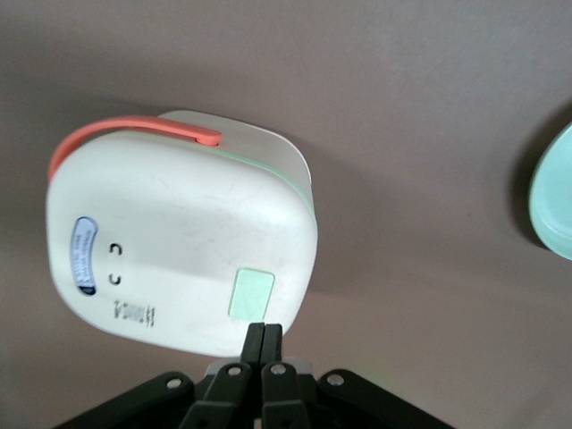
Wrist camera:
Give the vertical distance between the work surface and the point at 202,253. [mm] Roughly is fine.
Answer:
183 millimeters
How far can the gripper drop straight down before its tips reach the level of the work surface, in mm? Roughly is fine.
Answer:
253 millimeters
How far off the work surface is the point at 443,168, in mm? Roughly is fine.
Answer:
0 millimeters
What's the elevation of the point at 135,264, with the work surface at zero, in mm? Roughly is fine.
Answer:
183 millimeters
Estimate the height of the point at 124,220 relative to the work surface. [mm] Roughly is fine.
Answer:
182 millimeters
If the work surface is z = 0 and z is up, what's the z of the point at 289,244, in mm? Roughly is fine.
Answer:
177 millimeters
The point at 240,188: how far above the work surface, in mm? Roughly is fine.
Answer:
173 millimeters
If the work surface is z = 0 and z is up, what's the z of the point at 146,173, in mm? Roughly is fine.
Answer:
177 millimeters
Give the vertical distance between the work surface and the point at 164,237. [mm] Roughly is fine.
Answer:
183 millimeters
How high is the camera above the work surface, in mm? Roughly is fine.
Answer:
371 millimeters
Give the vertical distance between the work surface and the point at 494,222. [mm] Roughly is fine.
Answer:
0 millimeters
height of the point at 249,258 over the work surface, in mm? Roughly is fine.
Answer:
181 millimeters
